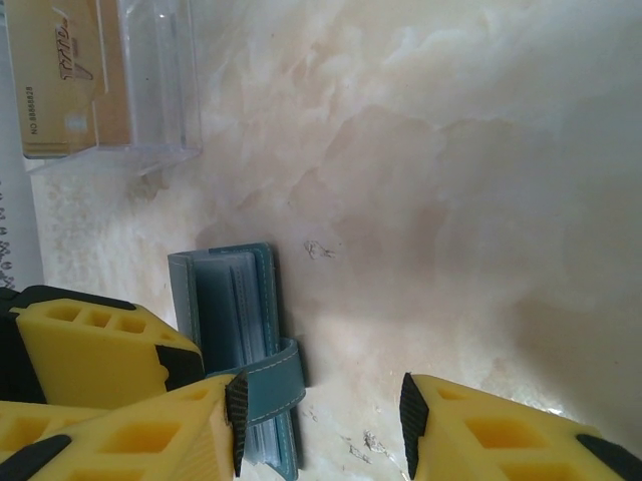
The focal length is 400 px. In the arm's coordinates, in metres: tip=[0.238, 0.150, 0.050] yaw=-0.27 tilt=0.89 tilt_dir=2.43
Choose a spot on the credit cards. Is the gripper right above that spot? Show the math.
Credit cards: pixel (72, 70)
Going straight down, the gripper lands at: (422, 349)
Offset right in the picture: about -0.201 m
Offset up in the picture: about 0.120 m
Picture right, in the arm's axes = (cos(yaw), sin(yaw)) = (cos(-0.27), sin(-0.27)) = (0.964, -0.267)
Picture up, in the arm's axes = (-sin(yaw), cos(yaw)) = (0.267, 0.964)
Move = offset right * picture right + offset up * picture up = -0.201 * (0.964, -0.267) + 0.120 * (0.267, 0.964) = (-0.162, 0.169) m
Goal = tip + move = (0.238, 0.150) + (-0.162, 0.169) = (0.076, 0.319) m
Distance to move = sqrt((-0.162)^2 + 0.169^2) = 0.234 m
Lined up (within 0.02 m)? 0.234 >= 0.02, so no
